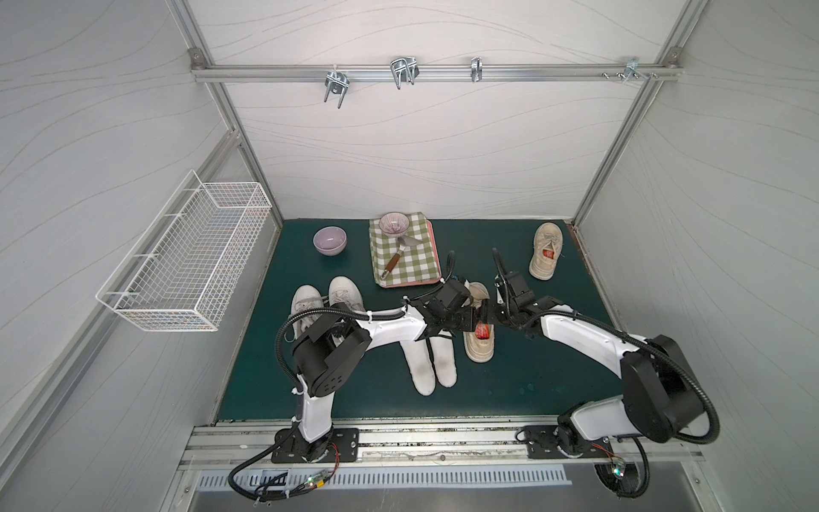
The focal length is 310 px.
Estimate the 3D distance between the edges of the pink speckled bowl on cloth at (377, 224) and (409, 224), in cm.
11.9
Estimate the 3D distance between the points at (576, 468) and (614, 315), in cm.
51.3
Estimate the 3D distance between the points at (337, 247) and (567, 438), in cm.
83.5
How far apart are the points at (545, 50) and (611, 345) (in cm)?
73.8
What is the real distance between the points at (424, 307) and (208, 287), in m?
0.427
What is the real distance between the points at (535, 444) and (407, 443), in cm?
31.0
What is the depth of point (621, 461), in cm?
72.3
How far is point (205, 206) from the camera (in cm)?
78.5
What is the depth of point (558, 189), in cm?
116.3
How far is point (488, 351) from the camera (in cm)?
85.5
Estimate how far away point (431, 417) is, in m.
0.820
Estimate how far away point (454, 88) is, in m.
0.878
